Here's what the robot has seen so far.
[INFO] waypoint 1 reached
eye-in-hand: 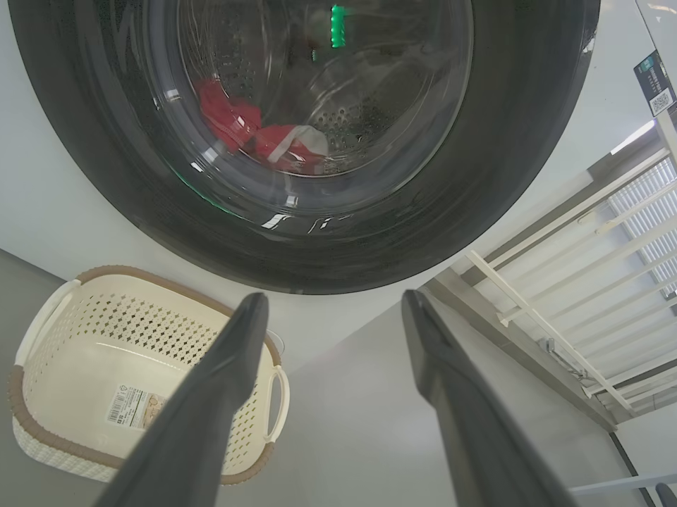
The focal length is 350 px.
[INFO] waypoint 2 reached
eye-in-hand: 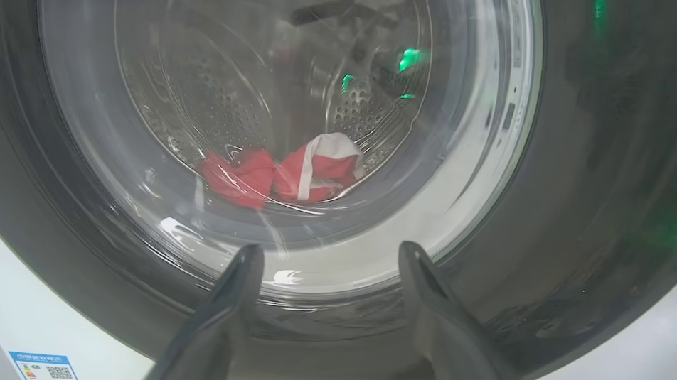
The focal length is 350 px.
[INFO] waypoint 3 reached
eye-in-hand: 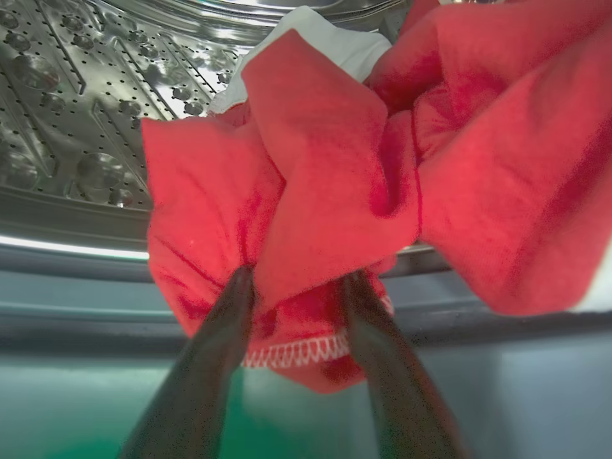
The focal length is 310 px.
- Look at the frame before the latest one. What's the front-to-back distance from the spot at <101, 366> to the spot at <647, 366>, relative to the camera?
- Approx. 27.6 centimetres
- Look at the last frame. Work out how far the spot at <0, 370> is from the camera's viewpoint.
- Approx. 8.1 centimetres
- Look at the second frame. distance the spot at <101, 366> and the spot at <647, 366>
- Approx. 95.3 centimetres
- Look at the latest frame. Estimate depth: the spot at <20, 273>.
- Approx. 9.6 centimetres
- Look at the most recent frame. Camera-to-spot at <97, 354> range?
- Approx. 9.6 centimetres
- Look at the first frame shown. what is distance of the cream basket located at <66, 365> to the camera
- Approx. 42.8 centimetres
